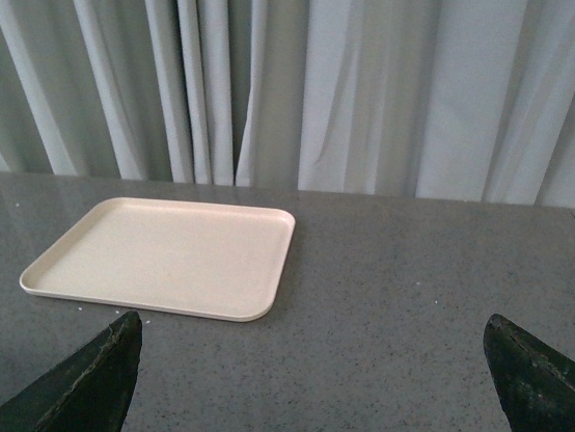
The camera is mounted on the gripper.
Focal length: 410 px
For this image, determine the depth of point (136, 228). Answer in mm. Number only.
586
Looking at this photo, would you say point (78, 403) is nearer to the camera than point (464, 18)?
Yes.
Am I right that point (418, 187) is closer to the camera than point (67, 236), or not?
No.
How far from the camera would you say point (437, 123) is, in mm? Number only.
590
